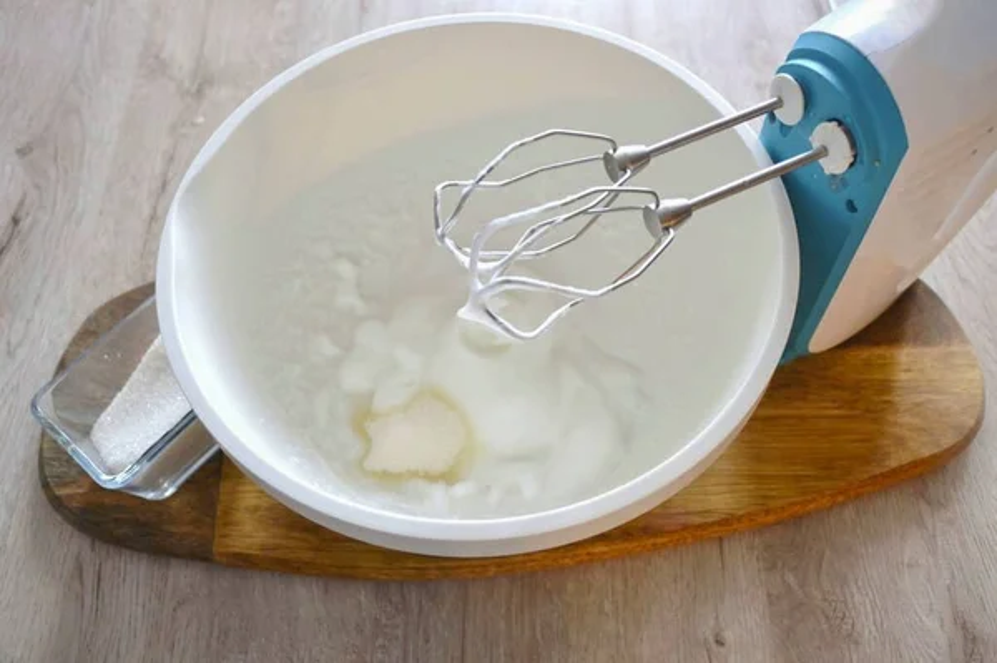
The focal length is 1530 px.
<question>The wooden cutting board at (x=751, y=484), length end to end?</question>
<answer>That's around 38.5 cm.</answer>
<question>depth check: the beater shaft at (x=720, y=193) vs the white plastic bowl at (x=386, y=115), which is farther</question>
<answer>That's the white plastic bowl.</answer>
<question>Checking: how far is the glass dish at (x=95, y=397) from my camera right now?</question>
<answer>The camera is 66.5 cm from the glass dish at (x=95, y=397).</answer>
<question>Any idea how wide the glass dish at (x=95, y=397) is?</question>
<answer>7.1 cm or so.</answer>
